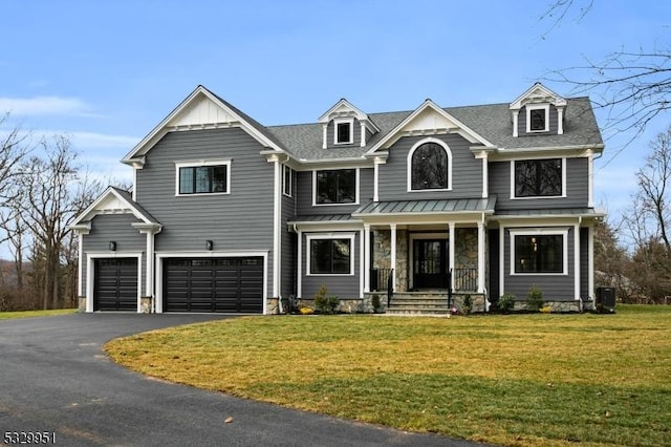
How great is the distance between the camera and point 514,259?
21.9m

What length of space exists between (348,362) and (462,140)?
43.2 feet

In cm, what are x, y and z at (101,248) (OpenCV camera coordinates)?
(-867, 91, 2394)

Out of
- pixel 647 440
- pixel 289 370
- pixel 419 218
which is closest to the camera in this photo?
pixel 647 440

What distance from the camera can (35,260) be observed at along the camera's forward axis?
41.2m

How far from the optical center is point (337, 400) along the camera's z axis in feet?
26.1

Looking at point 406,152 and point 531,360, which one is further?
point 406,152

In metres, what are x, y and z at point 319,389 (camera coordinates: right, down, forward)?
(-0.21, 2.19, 8.52)

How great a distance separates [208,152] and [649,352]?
16405mm

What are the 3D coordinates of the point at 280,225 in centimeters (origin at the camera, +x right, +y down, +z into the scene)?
(-193, 6, 2266)

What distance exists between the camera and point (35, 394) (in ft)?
27.6

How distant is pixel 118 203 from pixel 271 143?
618 cm

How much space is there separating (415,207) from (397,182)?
1528 mm

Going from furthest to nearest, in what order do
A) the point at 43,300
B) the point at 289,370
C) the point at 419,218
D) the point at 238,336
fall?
the point at 43,300 > the point at 419,218 > the point at 238,336 > the point at 289,370

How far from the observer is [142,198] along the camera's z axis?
949 inches

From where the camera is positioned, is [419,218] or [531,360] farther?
[419,218]

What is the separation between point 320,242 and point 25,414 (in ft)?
54.9

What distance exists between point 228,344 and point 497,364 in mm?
5518

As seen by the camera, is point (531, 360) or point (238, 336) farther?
point (238, 336)

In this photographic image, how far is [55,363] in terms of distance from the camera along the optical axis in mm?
11062

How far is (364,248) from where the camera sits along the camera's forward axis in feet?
74.9

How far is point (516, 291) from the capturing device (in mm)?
21688

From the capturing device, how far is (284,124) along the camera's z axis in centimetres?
2864
